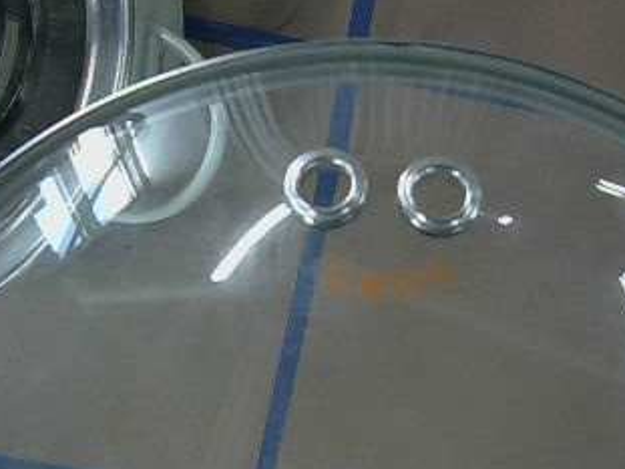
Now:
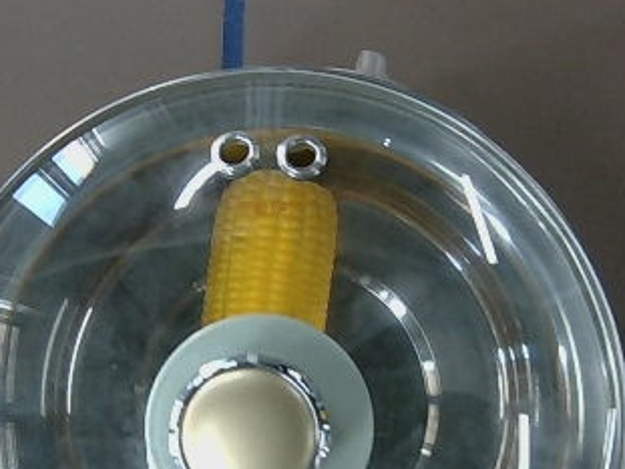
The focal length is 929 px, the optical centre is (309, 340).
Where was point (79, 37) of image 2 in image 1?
out of view
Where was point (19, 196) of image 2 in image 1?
out of view
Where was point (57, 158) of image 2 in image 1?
out of view
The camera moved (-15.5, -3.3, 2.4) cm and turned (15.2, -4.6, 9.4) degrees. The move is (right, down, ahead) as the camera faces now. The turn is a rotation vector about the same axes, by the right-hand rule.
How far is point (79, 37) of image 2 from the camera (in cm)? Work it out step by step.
Match in image 1: out of view, so can't triangulate
Depth by eye: about 44.8 cm
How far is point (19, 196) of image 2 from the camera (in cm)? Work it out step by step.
Match in image 1: out of view, so can't triangulate
Depth by eye: about 30.9 cm
